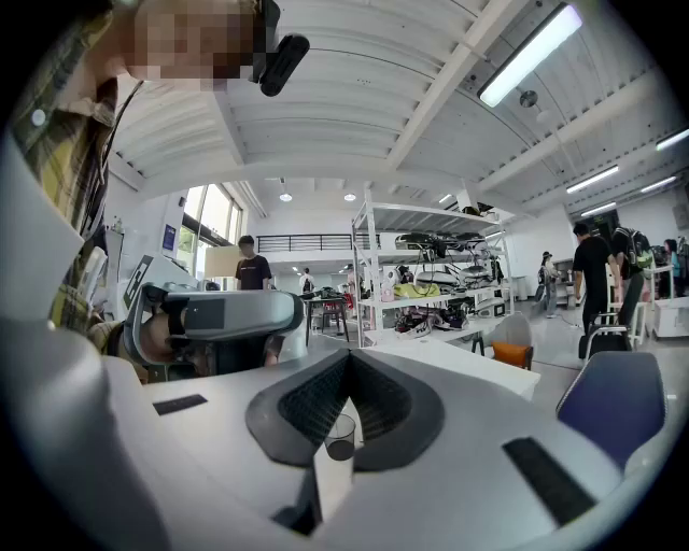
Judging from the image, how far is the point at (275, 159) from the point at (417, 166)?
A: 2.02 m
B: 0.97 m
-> A
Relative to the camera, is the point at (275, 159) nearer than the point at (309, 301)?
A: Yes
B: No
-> A
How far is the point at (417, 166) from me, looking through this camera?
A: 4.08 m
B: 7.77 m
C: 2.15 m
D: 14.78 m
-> C
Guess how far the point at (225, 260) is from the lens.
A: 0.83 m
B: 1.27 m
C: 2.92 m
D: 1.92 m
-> C
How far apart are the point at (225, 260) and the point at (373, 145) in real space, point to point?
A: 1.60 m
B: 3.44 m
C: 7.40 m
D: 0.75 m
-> B
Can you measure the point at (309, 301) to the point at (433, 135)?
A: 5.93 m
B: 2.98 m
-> B
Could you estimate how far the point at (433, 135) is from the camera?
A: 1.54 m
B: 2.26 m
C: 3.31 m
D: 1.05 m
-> A
